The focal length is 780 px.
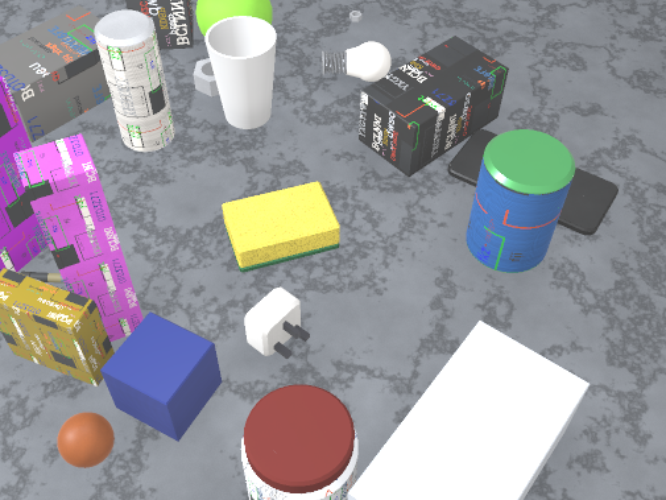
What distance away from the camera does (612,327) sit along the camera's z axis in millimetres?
662

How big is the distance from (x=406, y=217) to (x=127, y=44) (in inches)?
11.61

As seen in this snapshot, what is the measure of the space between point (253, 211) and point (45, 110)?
0.257 m

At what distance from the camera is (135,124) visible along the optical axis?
758 millimetres

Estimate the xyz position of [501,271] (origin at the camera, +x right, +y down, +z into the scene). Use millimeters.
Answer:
(149, 19, 692)

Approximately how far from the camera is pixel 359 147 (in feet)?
2.623

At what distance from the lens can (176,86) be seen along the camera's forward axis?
857mm

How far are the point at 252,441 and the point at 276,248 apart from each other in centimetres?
24.2

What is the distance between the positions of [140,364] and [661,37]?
71.8cm

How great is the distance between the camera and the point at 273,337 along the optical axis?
0.622m

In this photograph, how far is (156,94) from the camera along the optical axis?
742mm

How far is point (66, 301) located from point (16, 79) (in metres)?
0.297

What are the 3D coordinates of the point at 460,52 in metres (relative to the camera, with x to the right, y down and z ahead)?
(0.130, -0.200, 0.795)

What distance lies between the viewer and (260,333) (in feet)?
2.004

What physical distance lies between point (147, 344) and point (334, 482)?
0.187 meters

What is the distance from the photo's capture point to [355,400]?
2.020 feet

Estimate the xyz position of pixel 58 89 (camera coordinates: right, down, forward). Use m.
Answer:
(-0.274, -0.160, 0.785)

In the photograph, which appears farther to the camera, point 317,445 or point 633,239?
point 633,239

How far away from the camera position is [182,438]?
594 millimetres
